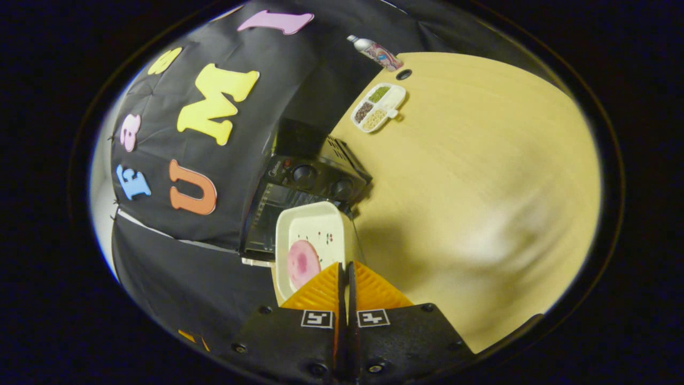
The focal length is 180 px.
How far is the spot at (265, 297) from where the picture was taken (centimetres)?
66.3 centimetres
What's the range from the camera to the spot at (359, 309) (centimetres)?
7.5 centimetres
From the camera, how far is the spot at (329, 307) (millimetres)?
77 millimetres
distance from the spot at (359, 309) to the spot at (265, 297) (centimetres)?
88.3 centimetres
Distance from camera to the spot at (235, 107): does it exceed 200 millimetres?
yes
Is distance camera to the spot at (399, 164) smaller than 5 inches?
no
